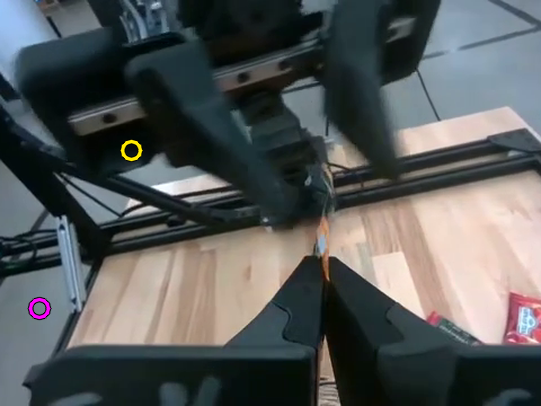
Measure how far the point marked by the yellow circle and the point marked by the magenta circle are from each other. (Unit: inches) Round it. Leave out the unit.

81

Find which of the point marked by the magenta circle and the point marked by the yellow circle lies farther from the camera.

point marked by the magenta circle

